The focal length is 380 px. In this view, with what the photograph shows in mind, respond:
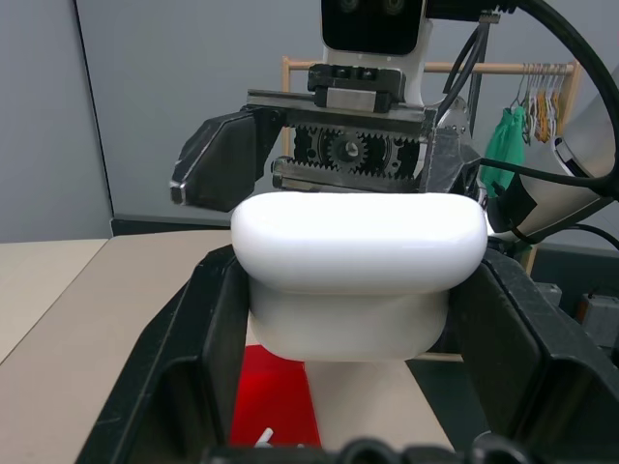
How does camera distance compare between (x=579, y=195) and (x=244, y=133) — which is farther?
(x=579, y=195)

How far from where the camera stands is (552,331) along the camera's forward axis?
0.060 meters

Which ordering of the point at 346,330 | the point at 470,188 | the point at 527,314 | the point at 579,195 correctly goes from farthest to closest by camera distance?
1. the point at 579,195
2. the point at 470,188
3. the point at 346,330
4. the point at 527,314

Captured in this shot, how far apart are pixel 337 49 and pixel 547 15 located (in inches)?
3.57

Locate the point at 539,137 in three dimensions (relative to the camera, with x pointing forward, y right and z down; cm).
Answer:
(88.0, 53.4, -22.5)

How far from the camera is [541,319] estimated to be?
62 millimetres

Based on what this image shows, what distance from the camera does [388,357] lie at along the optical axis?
0.299ft

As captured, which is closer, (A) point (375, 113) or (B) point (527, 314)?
(B) point (527, 314)

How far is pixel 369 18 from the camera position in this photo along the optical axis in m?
0.144

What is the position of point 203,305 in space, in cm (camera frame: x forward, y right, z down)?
(6.8, -1.9, 1.3)

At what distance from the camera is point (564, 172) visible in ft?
0.938

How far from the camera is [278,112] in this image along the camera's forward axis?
154mm

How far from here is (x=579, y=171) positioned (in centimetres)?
28.1

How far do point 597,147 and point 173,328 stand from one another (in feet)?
1.039

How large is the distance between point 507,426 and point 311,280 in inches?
1.70

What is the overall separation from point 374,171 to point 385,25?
5.5cm

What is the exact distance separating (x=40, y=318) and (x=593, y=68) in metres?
0.574

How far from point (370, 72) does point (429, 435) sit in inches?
10.28

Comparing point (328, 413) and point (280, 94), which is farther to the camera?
point (328, 413)

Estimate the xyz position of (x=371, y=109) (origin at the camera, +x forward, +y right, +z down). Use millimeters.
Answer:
(146, 24, -48)

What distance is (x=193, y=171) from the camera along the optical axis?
0.101m

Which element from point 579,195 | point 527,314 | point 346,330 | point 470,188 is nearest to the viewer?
point 527,314

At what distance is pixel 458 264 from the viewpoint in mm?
73
